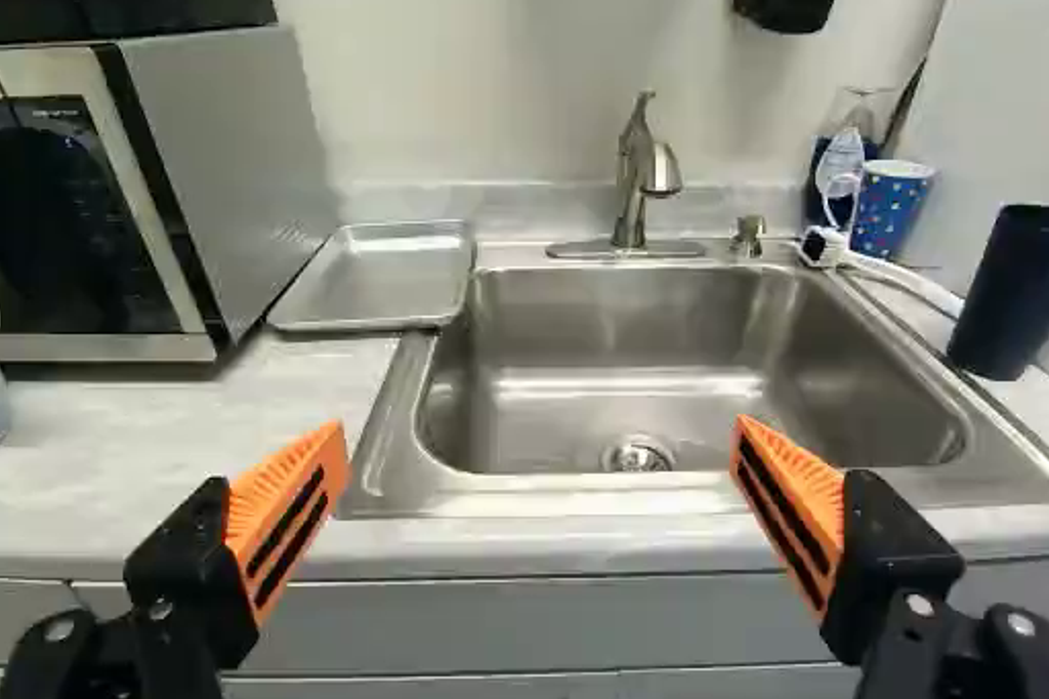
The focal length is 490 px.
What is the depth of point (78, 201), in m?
0.415
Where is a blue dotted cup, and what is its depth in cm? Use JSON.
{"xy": [890, 208], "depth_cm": 68.7}
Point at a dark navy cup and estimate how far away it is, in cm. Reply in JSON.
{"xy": [1027, 290], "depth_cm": 46.0}
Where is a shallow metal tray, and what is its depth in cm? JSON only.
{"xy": [382, 277], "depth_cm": 70.9}
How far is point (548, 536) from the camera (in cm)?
36.9
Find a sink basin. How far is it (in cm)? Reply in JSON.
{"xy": [679, 363], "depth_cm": 80.8}
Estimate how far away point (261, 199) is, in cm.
58.8
